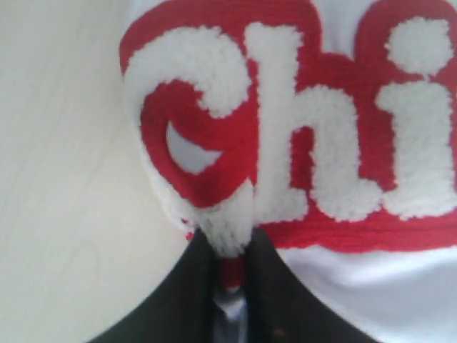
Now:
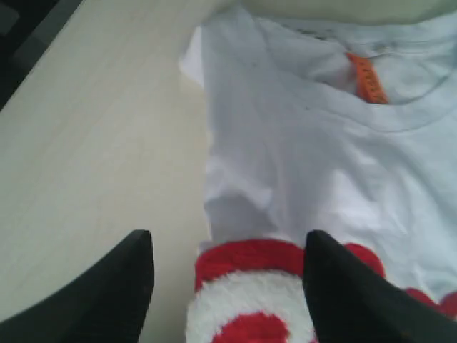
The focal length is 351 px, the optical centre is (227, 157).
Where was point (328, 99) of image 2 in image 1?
out of view
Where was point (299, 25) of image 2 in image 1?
out of view
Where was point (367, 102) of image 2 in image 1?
out of view
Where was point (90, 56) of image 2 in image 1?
out of view
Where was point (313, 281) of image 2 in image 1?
on the gripper
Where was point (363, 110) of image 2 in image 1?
out of view
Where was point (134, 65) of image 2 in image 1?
out of view
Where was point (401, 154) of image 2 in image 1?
out of view
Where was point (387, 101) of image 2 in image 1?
out of view
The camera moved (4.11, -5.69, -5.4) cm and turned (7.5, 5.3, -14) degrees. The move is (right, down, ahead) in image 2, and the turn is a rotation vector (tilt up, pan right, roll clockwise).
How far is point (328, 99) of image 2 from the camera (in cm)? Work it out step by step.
Same point in image 1: out of view, so can't triangulate
Depth ≈ 23.8 cm
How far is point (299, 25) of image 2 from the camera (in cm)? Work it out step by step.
Same point in image 1: out of view, so can't triangulate
Depth ≈ 25.6 cm
